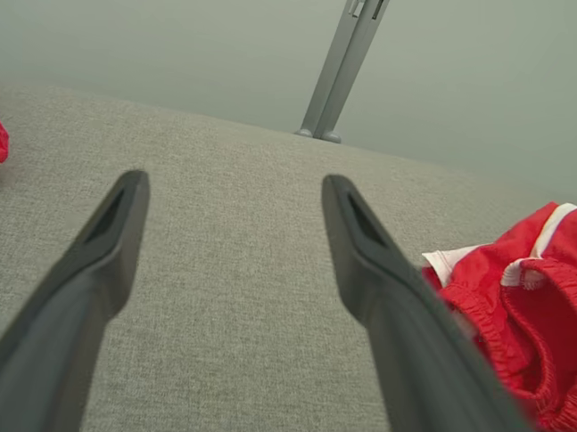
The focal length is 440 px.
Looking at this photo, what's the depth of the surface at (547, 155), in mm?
1005
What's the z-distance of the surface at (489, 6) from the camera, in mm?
766
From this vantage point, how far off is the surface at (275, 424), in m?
0.24
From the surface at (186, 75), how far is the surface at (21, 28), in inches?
11
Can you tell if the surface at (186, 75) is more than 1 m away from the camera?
No.
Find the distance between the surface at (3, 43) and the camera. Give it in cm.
61
